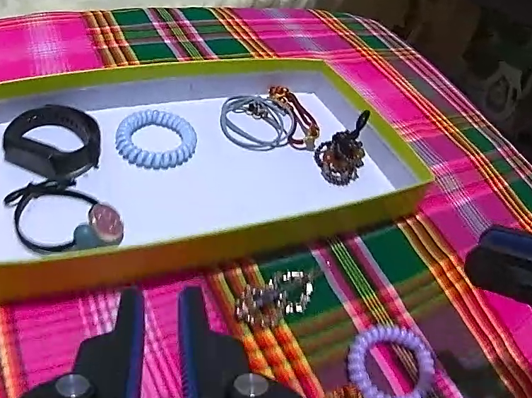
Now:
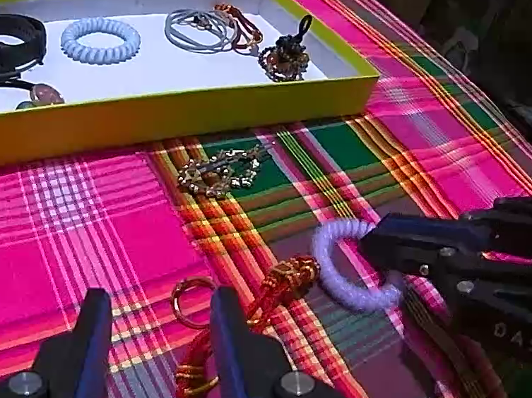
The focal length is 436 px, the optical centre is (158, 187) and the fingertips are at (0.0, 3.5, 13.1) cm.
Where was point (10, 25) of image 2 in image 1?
[63, 120]
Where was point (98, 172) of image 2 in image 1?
[157, 302]
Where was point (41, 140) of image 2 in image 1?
[104, 273]
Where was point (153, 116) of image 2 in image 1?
[215, 248]
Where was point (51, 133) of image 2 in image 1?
[115, 268]
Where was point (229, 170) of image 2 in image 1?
[284, 295]
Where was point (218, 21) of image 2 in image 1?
[274, 109]
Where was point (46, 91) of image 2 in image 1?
[105, 212]
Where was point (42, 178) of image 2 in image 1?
[103, 308]
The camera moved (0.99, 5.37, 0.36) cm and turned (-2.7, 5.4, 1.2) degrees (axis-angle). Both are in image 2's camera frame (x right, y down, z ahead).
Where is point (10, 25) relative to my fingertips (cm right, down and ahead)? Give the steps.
Match in image 1: (63, 120)
Lens distortion: too large to triangulate
Depth ≈ 27.7 cm
Right of the camera ≈ -10.3 cm
Down from the camera ≈ -11.3 cm
Offset = (right, down, depth) − fingertips = (-10.3, -11.3, 27.7) − (0.0, 3.5, 13.1) = (-10.3, -14.8, 14.6) cm
Between the fingers? no
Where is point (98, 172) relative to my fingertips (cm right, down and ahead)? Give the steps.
Match in image 1: (157, 302)
Lens distortion: small
Corrected for the turn = (157, 302) rotated by (2.7, -5.4, -1.2) degrees = (118, 281)
Disparity in y = 281 − 172 = 109 px
Pixels from centre = 281 − 187 = 94 px
Depth = (focal length × move down − pixels from centre × move ahead) ÷ disparity = (436 × 5.37 − 94 × 0.36) ÷ 109 = (2341.32 − 33.84) ÷ 109 = 2307.48 ÷ 109 = 21.2 cm
Right of the camera = (x − centre x) × depth ÷ focal length = (98 − 158) × 21.2 ÷ 436 = -2.9 cm
Down from the camera = (y − centre y) × depth ÷ focal length = (172 − 187) × 21.2 ÷ 436 = -0.7 cm
Offset = (right, down, depth) − fingertips = (-2.9, -0.7, 21.2) − (0.0, 3.5, 13.1) = (-2.9, -4.2, 8.1) cm
Between the fingers? no
